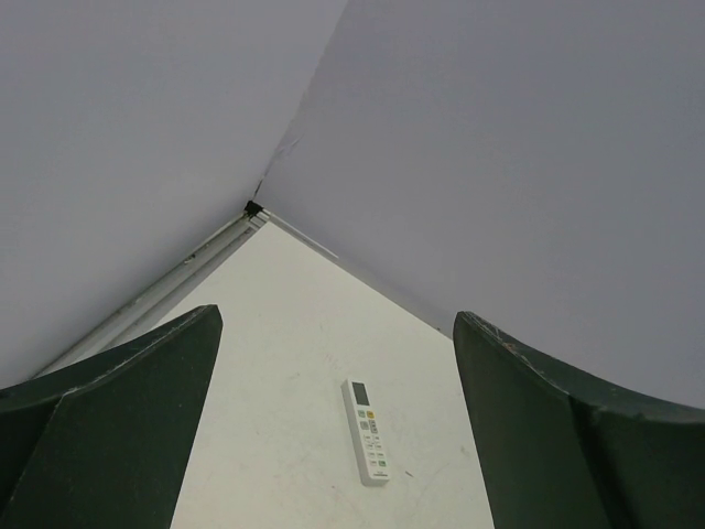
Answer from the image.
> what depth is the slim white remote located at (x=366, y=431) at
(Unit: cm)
The depth of the slim white remote located at (x=366, y=431) is 57.4 cm.
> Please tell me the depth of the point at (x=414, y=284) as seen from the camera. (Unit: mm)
The point at (x=414, y=284) lies at roughly 873 mm from the camera.
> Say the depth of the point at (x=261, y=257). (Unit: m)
Measured from the camera, the point at (x=261, y=257) is 0.765 m away.
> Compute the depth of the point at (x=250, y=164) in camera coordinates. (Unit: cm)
Measured from the camera, the point at (x=250, y=164) is 74.3 cm away.
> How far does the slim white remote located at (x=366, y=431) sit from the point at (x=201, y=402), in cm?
The point at (x=201, y=402) and the slim white remote located at (x=366, y=431) are 47.7 cm apart.
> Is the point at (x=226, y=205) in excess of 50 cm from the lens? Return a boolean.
True
